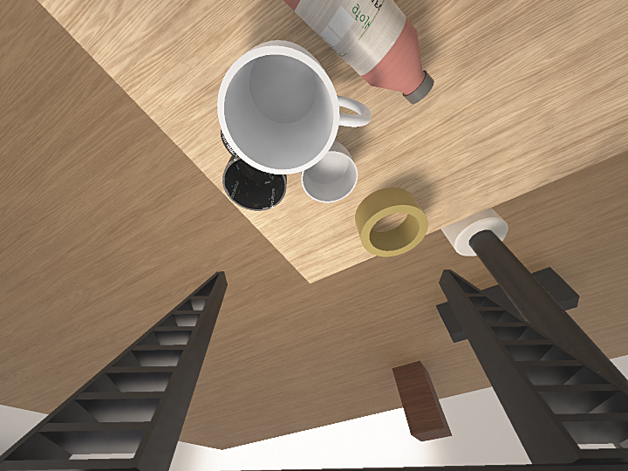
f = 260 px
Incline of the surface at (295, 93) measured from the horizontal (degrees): 0
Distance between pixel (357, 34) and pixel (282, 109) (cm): 11.7
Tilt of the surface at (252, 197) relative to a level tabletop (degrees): 88
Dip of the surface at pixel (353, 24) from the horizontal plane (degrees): 13
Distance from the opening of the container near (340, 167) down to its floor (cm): 4.3
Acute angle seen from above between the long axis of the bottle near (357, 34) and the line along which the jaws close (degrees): 37
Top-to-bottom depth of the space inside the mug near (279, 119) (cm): 11.3
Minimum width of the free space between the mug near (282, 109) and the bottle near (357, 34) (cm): 1.6
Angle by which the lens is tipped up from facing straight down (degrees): 41
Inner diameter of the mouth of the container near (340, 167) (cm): 6.7
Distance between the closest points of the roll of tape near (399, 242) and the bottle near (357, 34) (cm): 12.5
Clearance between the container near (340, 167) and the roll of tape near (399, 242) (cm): 5.4
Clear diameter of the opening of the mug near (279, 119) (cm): 8.8
